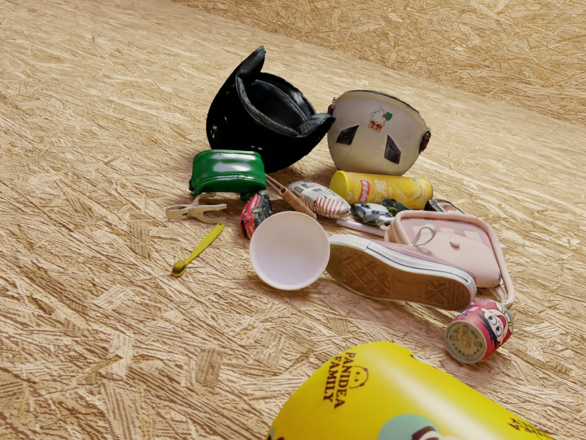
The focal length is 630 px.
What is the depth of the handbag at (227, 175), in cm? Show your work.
Edges: (191, 173), (266, 178)
Physical size ≈ 13.6 cm
Apparent size = √((266 - 191)² + (178 - 173)²) = 75 px
Distance from the camera = focal length · physical size / apparent size = 630 · 13.6 / 75 = 114.2 cm
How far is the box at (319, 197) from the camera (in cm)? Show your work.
Edges: (295, 181), (345, 216)
Physical size ≈ 11.9 cm
Apparent size = √((345 - 295)² + (216 - 181)²) = 61 px
Distance from the camera = focal length · physical size / apparent size = 630 · 11.9 / 61 = 122.9 cm
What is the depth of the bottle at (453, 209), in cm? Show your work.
Edges: (424, 206), (506, 247)
Physical size ≈ 18.2 cm
Apparent size = √((506 - 424)² + (247 - 206)²) = 92 px
Distance from the camera = focal length · physical size / apparent size = 630 · 18.2 / 92 = 124.6 cm
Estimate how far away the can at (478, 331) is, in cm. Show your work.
Edges: (452, 356), (505, 307)
Physical size ≈ 10.1 cm
Apparent size = √((505 - 452)² + (356 - 307)²) = 72 px
Distance from the camera = focal length · physical size / apparent size = 630 · 10.1 / 72 = 88.4 cm
